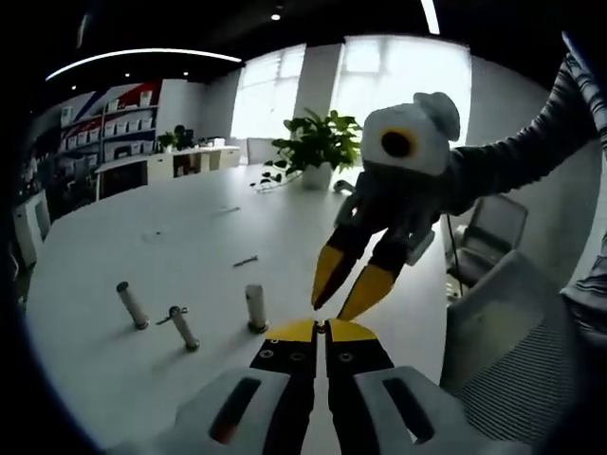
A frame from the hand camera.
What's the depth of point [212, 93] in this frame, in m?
3.770 meters
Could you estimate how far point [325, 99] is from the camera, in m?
2.348 meters
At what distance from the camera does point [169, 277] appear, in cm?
26.5 centimeters
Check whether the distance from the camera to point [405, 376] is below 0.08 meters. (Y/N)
Y
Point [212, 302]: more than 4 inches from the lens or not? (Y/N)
Y
